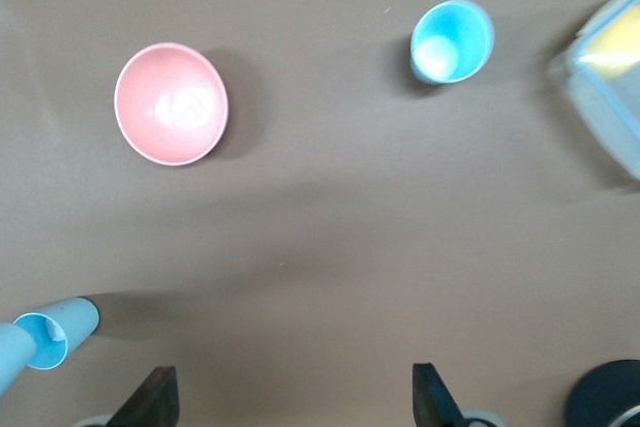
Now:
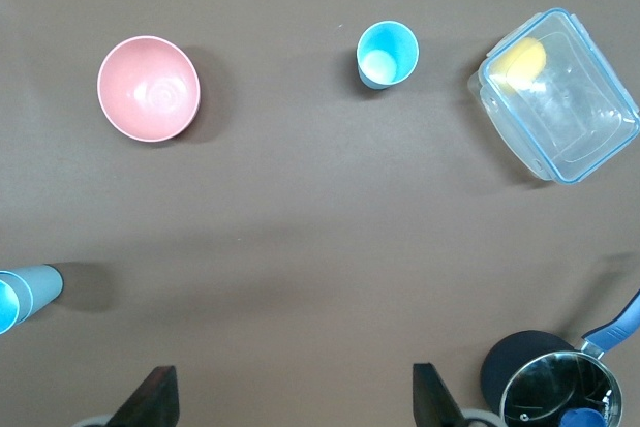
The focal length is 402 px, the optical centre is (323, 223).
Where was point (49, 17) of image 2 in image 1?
[59, 29]
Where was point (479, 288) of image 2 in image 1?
[562, 312]
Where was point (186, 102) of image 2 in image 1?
[213, 116]
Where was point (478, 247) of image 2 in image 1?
[561, 264]
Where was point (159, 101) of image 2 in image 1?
[184, 116]
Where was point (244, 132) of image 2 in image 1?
[280, 145]
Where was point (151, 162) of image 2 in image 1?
[180, 184]
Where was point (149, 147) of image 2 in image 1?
[176, 169]
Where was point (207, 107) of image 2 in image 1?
[236, 118]
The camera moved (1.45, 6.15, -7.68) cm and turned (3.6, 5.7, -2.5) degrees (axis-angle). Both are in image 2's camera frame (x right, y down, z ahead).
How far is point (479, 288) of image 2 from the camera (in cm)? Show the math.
Same point in image 1: (562, 312)
Lens distortion: small
Corrected for the turn = (562, 312) rotated by (-3.6, -5.7, 2.5) degrees = (510, 343)
Parallax in y = 343 - 288 = 55 px
Pixels from centre = 343 - 223 = 120 px
Depth = (focal length × move down - pixels from centre × move ahead) / parallax = (402 × 6.15 - 120 × (-7.68)) / 55 = (2472.3 - (-921.6)) / 55 = 3393.9 / 55 = 61.7 cm
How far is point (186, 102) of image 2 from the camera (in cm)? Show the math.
Same point in image 1: (213, 116)
Lens distortion: small
Corrected for the turn = (213, 116) rotated by (-3.6, -5.7, 2.5) degrees = (175, 134)
Parallax in y = 134 - 102 = 32 px
Pixels from centre = 134 - 223 = -89 px
Depth = (focal length × move down - pixels from centre × move ahead) / parallax = (402 × 6.15 - (-89) × (-7.68)) / 32 = (2472.3 - 683.52) / 32 = 1788.78 / 32 = 55.9 cm
